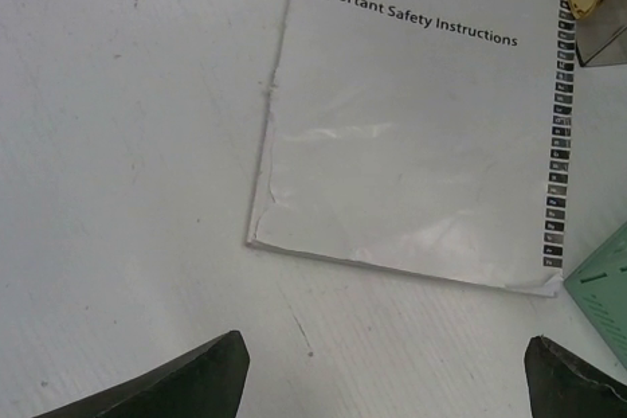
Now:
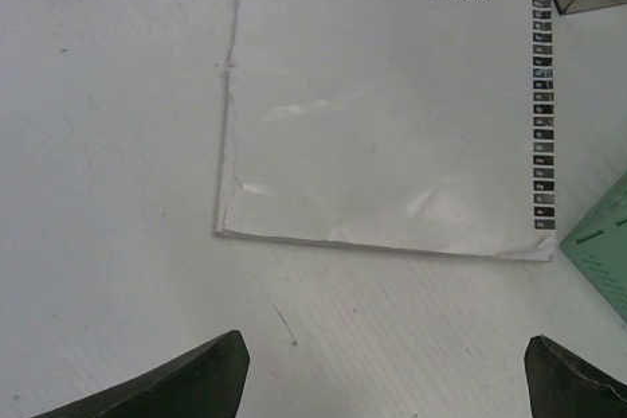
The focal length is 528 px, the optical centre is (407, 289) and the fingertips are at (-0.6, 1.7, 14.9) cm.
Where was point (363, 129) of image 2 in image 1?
[391, 157]
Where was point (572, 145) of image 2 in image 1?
[583, 190]
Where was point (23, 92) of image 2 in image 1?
[76, 91]
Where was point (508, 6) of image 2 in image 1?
[535, 54]
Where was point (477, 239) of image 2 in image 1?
[489, 271]
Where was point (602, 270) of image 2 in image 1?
[601, 310]
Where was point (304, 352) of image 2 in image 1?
[319, 364]
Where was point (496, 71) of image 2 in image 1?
[519, 115]
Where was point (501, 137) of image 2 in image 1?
[518, 177]
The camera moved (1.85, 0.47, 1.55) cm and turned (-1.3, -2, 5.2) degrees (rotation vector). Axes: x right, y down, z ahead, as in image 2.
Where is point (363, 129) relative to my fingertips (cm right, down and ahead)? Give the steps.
Same point in image 1: (391, 157)
Lens distortion: small
Without the rotation = (391, 157) rotated by (1.3, 2, -5.2) degrees = (397, 146)
Disparity in x = 397 - 363 = 34 px
Pixels from centre = 397 - 407 = -10 px
Depth = (focal length · move right - pixels from centre · move ahead) / disparity = (528 · 1.85 - (-10) · 1.55) / 34 = (976.8 - (-15.5)) / 34 = 992.3 / 34 = 29.2 cm
Right of the camera = (x - centre x) · depth / focal length = (363 - 407) · 29.2 / 528 = -2.4 cm
Down from the camera = (y - centre y) · depth / focal length = (129 - 289) · 29.2 / 528 = -8.8 cm
Offset = (right, down, depth) - fingertips = (-2.4, -8.8, 29.2) - (-0.6, 1.7, 14.9) = (-1.8, -10.5, 14.3) cm
Is that point where the fingertips would close? no
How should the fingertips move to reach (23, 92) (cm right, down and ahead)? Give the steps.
Same point in image 1: (76, 91)
Lens distortion: small
Without the rotation = (76, 91) rotated by (1.3, 2, -5.2) degrees = (82, 111)
Disparity in x = 82 - 23 = 59 px
Pixels from centre = 82 - 407 = -325 px
Depth = (focal length · move right - pixels from centre · move ahead) / disparity = (528 · 1.85 - (-325) · 1.55) / 59 = (976.8 - (-503.75)) / 59 = 1480.55 / 59 = 25.1 cm
Right of the camera ≈ -18.5 cm
Down from the camera ≈ -9.5 cm
Offset = (right, down, depth) - fingertips = (-18.5, -9.5, 25.1) - (-0.6, 1.7, 14.9) = (-17.9, -11.2, 10.2) cm
Is that point where the fingertips would close? no
